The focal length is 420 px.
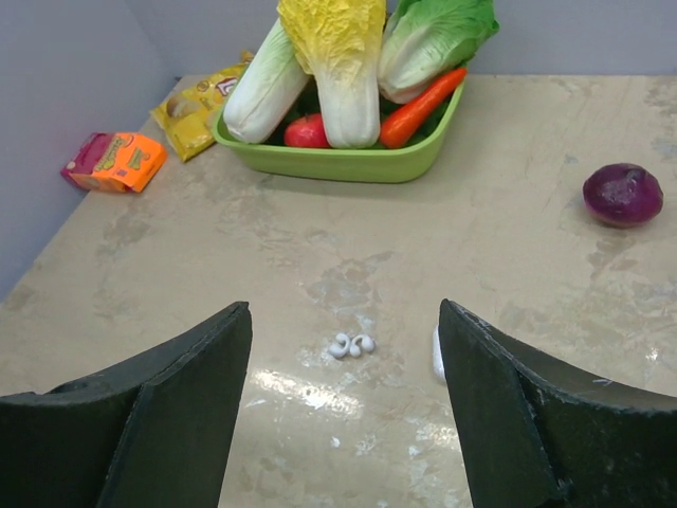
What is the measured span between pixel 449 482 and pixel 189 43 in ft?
2.876

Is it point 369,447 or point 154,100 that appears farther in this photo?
point 154,100

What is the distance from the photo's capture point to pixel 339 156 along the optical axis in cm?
52.9

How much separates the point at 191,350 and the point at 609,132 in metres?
0.621

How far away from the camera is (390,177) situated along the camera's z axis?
0.560m

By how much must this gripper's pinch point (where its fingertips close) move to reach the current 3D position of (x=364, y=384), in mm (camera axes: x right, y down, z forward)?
(20, 113, 290)

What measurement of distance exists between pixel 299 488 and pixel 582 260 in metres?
0.382

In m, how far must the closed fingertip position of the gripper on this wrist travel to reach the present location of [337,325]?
0.340

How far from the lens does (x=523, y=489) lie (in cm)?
7.8

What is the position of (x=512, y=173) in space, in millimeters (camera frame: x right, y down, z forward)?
(218, -115, 546)

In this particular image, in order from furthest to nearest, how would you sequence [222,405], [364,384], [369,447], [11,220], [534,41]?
[11,220], [534,41], [364,384], [369,447], [222,405]

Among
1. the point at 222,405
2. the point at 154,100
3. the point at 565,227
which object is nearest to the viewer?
the point at 222,405

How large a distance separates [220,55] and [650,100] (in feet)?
2.431

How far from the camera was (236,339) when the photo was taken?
129 mm

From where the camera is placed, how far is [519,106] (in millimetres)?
610

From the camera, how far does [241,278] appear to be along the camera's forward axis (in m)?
0.554

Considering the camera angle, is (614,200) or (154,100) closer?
(614,200)

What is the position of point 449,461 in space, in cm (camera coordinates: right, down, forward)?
(9.5, 18.6, 38.2)

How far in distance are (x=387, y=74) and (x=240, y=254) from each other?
0.307 m

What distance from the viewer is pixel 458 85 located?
542mm

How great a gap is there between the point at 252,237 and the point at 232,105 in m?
0.179

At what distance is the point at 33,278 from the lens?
2.140 ft

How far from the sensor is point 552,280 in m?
0.453

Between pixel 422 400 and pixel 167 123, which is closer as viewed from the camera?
pixel 422 400

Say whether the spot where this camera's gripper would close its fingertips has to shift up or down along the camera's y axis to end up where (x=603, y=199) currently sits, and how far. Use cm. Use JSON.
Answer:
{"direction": "up", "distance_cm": 8.4}

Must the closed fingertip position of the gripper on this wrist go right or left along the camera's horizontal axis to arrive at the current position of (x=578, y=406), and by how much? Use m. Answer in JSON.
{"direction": "right", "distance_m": 0.034}

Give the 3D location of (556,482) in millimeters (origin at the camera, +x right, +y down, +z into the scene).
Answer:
(35, 36, 68)
